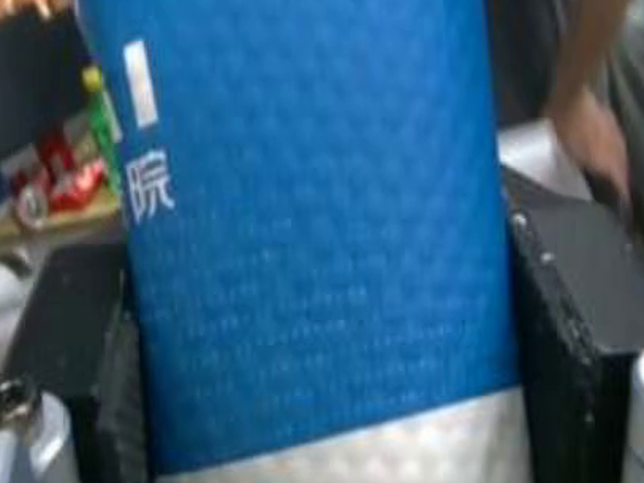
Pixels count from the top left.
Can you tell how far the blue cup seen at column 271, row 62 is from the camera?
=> 88 mm
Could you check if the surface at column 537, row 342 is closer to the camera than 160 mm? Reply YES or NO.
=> YES
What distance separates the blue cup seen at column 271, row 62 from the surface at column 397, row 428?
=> 35 mm
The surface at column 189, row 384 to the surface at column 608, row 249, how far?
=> 53 mm
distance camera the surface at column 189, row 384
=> 94 mm
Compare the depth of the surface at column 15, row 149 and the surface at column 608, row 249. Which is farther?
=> The surface at column 15, row 149
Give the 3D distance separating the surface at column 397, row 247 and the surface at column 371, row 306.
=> 6 mm
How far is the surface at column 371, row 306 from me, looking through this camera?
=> 91 mm
